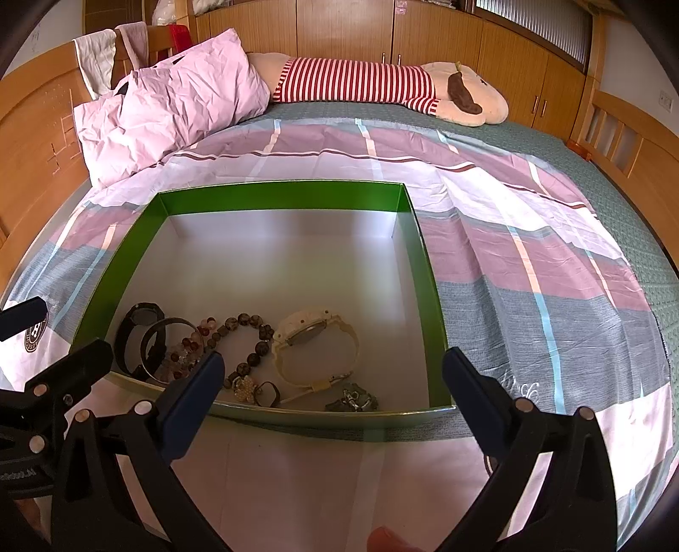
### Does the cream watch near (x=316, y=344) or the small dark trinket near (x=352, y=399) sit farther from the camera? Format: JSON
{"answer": "cream watch"}

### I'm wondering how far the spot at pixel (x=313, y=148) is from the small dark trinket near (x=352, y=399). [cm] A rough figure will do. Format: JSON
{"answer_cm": 44}

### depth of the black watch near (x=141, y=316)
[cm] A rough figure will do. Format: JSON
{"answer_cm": 20}

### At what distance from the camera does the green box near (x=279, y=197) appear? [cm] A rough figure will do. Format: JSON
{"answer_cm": 25}

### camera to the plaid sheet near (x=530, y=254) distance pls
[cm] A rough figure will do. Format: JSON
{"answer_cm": 28}

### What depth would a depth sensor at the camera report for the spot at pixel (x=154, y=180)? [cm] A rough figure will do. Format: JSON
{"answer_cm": 40}

